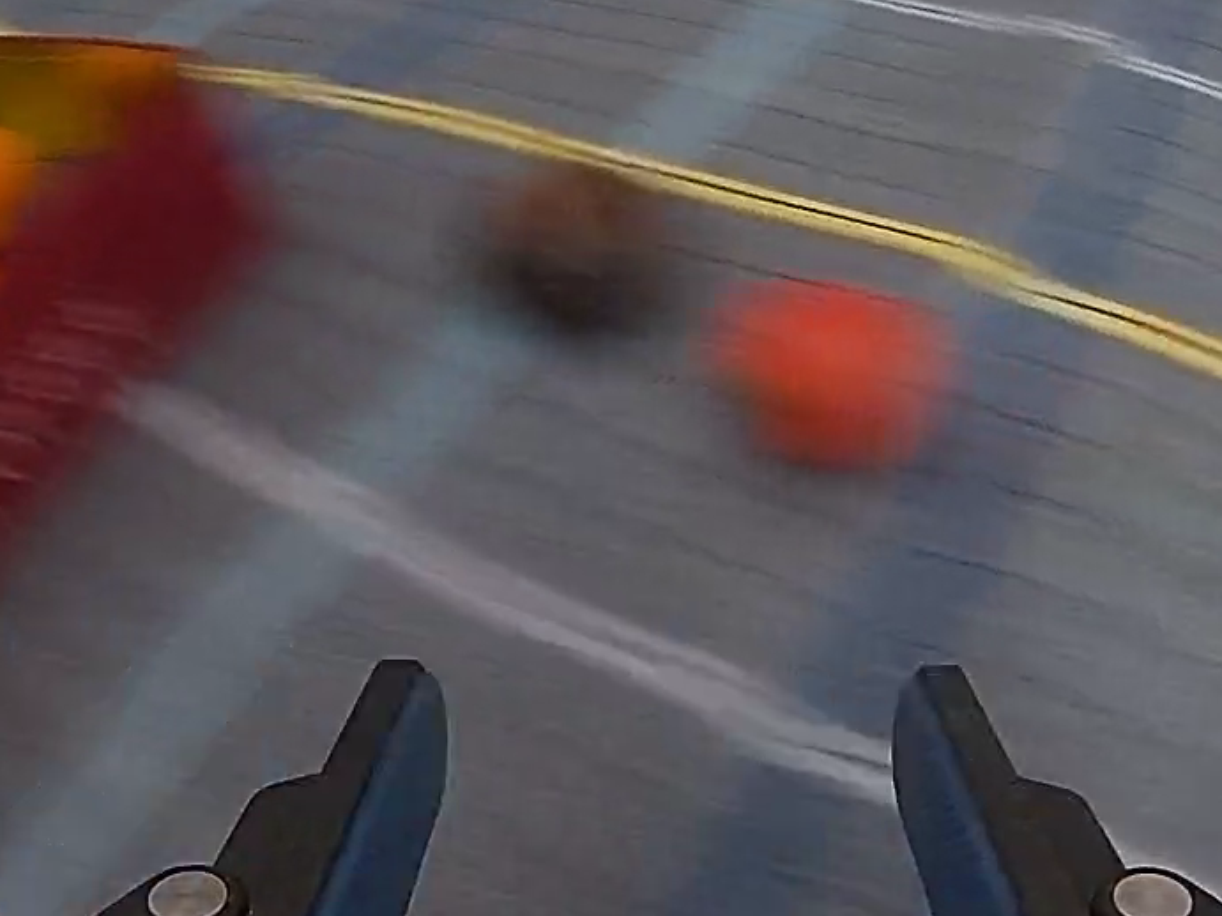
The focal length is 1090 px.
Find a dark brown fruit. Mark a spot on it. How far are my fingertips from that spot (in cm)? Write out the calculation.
Where the fingertips would meet: pixel (670, 702), depth ≈ 12.9 cm
Dark brown fruit: pixel (580, 244), depth ≈ 21.2 cm
Ahead = object depth − fingertip depth = 21.2 − 12.9 = 8.3 cm
Right of the fingertips ≈ -1.7 cm
Down from the fingertips ≈ -6.7 cm
Total distance = √(ahead² + right² + down²) = √(8.3² + (-1.7)² + (-6.7)²) = 10.8 cm
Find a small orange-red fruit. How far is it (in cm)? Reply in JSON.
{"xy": [832, 374], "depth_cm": 17.8}
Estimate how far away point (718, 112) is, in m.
0.28
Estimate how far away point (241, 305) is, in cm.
24.5
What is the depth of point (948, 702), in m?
0.10
